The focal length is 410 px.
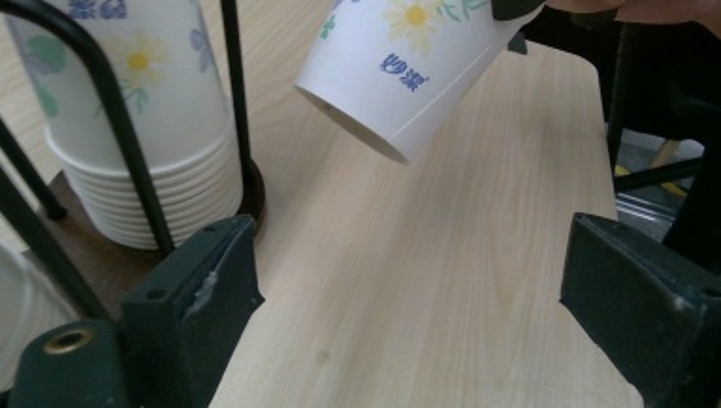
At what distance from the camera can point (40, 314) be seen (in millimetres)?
130

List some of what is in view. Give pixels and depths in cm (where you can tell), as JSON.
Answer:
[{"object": "tilted paper cup", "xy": [415, 61], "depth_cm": 13.2}, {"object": "wire cup rack", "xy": [113, 126]}]

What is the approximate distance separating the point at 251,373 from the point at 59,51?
0.14 meters

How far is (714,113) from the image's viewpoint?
0.31m

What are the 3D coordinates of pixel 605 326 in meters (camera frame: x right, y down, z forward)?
(0.048, 0.024, 0.078)

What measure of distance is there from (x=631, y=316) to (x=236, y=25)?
169mm

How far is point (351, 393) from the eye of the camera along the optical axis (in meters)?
0.17

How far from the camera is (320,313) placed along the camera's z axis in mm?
198

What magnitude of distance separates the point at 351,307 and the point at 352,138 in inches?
5.14

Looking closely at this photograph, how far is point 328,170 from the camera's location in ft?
0.87

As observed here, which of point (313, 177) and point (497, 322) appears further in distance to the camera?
point (313, 177)

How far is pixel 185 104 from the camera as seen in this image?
0.15 metres

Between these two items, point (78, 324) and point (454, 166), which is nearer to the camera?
point (78, 324)

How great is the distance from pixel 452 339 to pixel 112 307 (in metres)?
0.15

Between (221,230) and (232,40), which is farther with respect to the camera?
(232,40)

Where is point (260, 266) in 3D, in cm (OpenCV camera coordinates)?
(-5.1, 3.2, 21.1)

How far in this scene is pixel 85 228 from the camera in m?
0.20

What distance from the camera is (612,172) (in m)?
0.34
